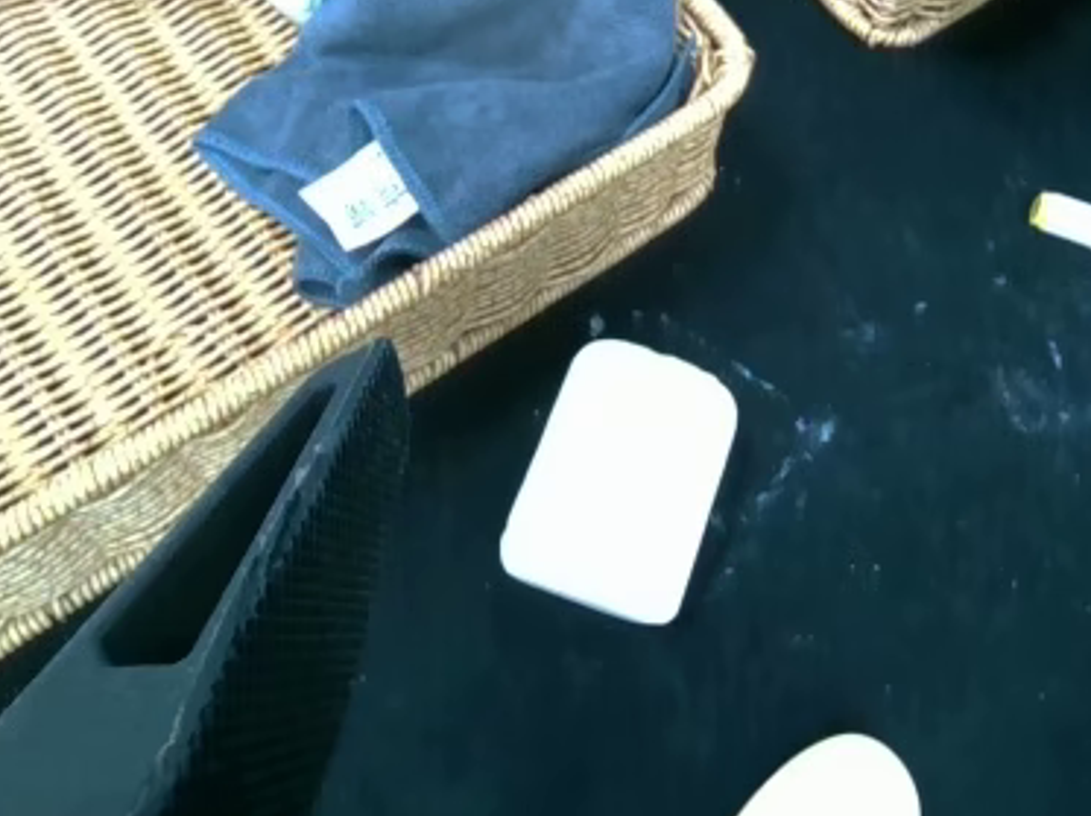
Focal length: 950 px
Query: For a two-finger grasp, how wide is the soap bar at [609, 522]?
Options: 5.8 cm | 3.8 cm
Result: 5.8 cm
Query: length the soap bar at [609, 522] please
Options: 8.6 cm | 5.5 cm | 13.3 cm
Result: 8.6 cm
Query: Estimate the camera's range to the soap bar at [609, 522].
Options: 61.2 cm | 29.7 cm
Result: 29.7 cm
